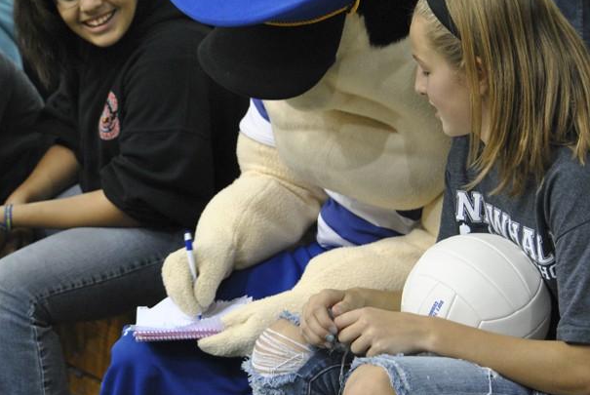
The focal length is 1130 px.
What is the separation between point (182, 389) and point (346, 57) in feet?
2.14

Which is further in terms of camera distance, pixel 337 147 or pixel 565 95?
pixel 337 147

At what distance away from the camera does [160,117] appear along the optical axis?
7.53ft

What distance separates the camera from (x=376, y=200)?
1.89m

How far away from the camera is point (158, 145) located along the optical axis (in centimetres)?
228

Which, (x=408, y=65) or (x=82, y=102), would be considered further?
(x=82, y=102)

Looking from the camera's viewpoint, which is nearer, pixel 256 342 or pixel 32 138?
pixel 256 342

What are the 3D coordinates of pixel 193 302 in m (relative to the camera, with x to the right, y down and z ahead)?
(-0.18, 0.19, 1.99)

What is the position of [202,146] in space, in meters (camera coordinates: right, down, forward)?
(-0.19, -0.10, 2.30)

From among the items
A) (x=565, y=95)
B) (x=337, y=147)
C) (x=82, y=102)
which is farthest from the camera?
(x=82, y=102)

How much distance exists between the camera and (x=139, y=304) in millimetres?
2386

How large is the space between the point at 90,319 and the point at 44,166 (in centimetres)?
52

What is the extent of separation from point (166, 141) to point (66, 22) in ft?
1.24

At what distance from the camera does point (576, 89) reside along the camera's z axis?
1526 mm

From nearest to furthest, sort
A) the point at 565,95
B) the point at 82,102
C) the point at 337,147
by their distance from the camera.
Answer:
the point at 565,95
the point at 337,147
the point at 82,102

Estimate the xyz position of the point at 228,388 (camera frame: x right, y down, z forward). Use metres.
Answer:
(-0.12, 0.33, 1.95)

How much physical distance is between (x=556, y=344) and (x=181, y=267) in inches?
29.4

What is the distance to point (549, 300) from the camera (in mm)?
1596

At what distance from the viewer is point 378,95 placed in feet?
5.74

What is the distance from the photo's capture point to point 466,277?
5.18ft

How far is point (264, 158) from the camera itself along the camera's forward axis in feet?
6.91

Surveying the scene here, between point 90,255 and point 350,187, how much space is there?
675 millimetres

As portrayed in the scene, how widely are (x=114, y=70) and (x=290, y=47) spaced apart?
830 millimetres
